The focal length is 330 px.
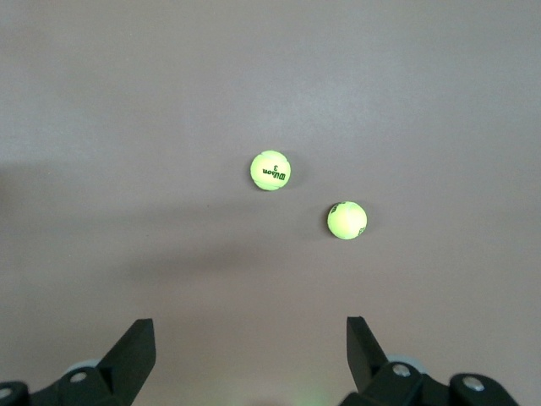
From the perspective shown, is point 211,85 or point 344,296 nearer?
point 211,85

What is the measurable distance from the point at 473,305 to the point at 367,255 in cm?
25.0

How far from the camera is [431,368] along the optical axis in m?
0.68

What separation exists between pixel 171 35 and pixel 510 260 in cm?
76.9

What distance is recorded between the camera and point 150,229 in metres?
0.62

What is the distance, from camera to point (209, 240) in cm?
62.5

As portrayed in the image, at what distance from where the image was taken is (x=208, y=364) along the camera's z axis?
2.192 feet

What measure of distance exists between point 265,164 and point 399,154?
0.26m

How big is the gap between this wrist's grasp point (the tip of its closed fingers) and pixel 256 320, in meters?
0.52

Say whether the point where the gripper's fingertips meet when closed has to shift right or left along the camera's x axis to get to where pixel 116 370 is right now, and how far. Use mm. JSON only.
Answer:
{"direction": "left", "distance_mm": 44}

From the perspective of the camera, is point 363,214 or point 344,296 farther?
point 344,296

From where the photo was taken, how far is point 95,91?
1.887 feet

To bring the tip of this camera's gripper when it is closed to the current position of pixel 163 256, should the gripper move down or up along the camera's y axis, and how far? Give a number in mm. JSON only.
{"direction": "down", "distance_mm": 41}

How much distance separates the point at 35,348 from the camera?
65.2 centimetres

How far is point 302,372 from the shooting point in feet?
2.22

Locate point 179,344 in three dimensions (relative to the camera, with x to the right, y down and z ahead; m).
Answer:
(-0.188, 0.284, 0.659)

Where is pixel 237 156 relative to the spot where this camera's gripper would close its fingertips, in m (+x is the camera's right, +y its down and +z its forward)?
(-0.052, -0.147, 0.436)

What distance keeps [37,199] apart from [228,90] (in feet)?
1.34

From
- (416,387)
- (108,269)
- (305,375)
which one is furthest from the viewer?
(305,375)

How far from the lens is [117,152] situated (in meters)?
0.59

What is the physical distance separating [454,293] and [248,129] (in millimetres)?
519

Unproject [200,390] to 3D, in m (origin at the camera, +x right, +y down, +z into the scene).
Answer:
(-0.150, 0.388, 0.677)

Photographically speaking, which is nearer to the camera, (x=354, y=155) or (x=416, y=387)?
(x=416, y=387)

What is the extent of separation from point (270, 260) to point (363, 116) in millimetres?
319

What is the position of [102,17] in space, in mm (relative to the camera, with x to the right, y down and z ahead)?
(-291, -321, 555)

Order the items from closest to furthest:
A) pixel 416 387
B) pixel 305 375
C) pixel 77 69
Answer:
pixel 416 387 → pixel 77 69 → pixel 305 375

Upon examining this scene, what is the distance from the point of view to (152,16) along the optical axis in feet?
1.83
